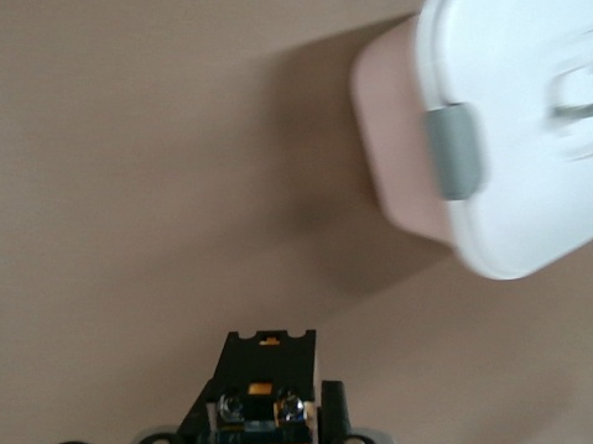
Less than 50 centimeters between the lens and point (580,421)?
No.
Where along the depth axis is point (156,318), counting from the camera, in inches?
Measured from the camera, point (156,318) is 16.2 inches away.
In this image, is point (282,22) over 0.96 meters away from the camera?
No.
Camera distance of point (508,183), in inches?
Point (508,183) lies at roughly 14.0 inches from the camera.
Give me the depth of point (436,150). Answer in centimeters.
From the lens, point (436,150) is about 33.4 centimeters away.
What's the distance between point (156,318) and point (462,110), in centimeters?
The distance of point (156,318) from point (462,110) is about 29.5 centimeters.
